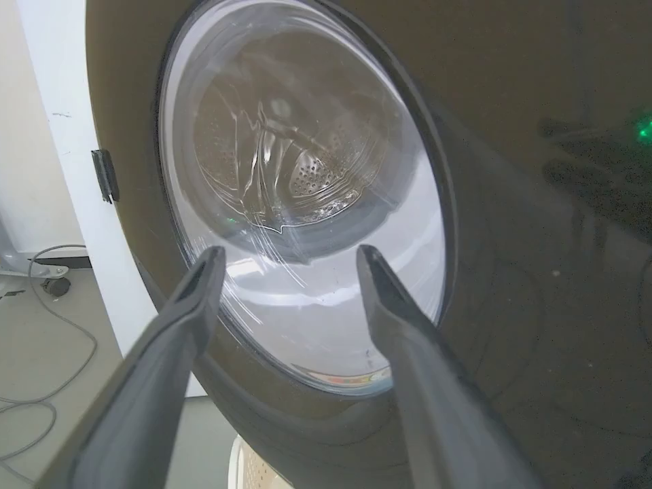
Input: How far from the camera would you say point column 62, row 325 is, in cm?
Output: Approximately 78.7 centimeters.
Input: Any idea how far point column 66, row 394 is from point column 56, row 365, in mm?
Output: Approximately 99 millimeters.
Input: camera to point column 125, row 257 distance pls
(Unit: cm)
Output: Approximately 44.9 centimeters.
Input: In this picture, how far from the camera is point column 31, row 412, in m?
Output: Approximately 0.586 meters.
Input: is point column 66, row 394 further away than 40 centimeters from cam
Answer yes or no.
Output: Yes.
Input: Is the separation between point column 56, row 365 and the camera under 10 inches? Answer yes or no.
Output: No.
